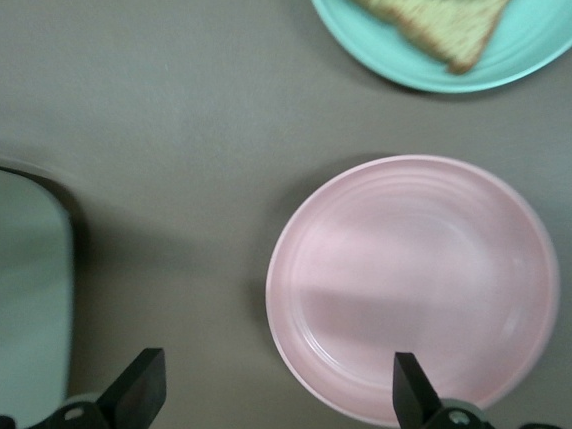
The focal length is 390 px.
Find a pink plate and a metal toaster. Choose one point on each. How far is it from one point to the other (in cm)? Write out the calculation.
Pink plate: pixel (412, 288), depth ≈ 29.1 cm
Metal toaster: pixel (20, 292), depth ≈ 23.4 cm
Offset in the image plane ≈ 25.5 cm
Depth offset = 29.1 - 23.4 = 5.7 cm
Total distance = √(offset in the image plane² + depth offset²) = √(25.5² + 5.7²) = 26.1 cm
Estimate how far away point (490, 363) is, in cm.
29.9
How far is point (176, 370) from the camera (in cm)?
31.1
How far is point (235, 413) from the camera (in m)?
0.317
